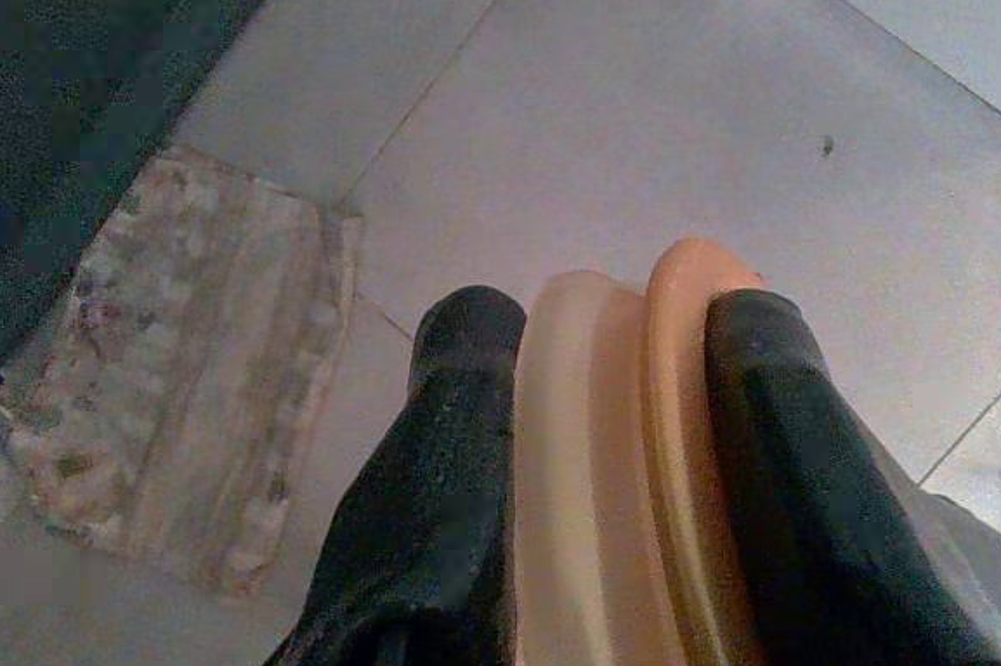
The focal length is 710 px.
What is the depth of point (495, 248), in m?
0.687
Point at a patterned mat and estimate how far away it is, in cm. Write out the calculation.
Location: (189, 352)
Endpoints: (105, 551), (250, 177)
Apparent size = √((250 − 105)² + (551 − 177)²) = 401 px
Real size ≈ 40.9 cm
Depth = focal length × real size / apparent size = 710 × 40.9 / 401 = 72.4 cm
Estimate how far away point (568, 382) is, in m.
0.090
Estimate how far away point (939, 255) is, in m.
0.624
